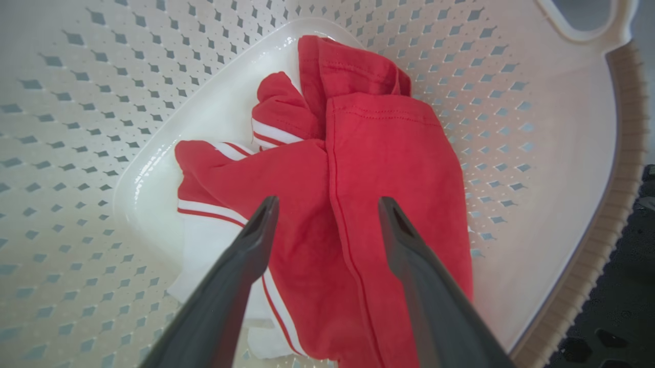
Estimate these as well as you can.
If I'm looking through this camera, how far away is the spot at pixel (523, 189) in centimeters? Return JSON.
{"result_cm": 15.3}

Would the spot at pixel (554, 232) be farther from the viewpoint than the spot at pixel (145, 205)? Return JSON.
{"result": false}

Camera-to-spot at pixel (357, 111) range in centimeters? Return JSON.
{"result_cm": 17.0}

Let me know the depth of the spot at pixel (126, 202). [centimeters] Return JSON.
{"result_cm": 18.0}

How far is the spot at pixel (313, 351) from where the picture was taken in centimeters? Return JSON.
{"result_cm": 15.1}

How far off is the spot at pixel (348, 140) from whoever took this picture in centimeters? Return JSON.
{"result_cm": 16.6}

